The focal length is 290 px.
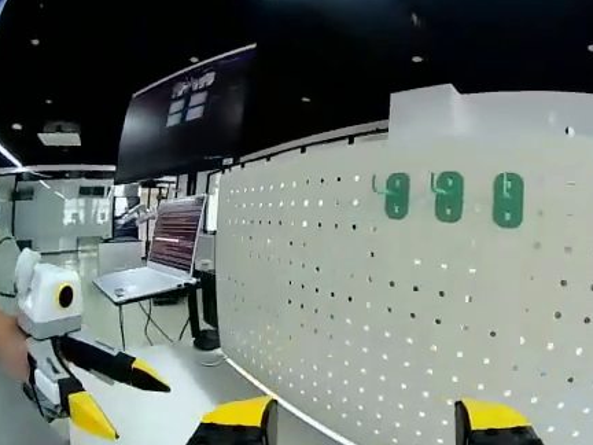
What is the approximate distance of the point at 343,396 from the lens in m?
0.30

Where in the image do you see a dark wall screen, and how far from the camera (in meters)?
[187, 107], 0.780 meters

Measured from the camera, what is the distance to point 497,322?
17.9 centimetres

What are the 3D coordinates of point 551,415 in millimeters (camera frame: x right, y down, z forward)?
(199, 152, 125)

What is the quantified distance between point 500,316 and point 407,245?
0.11 meters

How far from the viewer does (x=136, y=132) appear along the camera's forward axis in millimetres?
884

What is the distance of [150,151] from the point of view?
0.84 meters

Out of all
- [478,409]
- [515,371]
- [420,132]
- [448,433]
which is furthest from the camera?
[420,132]

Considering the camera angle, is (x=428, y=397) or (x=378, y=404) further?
(x=378, y=404)

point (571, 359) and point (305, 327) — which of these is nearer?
point (571, 359)

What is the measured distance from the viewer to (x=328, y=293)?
0.32 m

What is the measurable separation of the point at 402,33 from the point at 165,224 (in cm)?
242.4

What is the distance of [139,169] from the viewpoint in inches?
34.04

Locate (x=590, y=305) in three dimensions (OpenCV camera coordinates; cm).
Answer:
(20.7, 5.2, 12.1)

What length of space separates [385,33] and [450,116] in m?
1.03

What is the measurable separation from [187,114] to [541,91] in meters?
2.87

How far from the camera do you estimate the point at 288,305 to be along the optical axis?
1.251ft

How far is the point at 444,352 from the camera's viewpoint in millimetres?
213
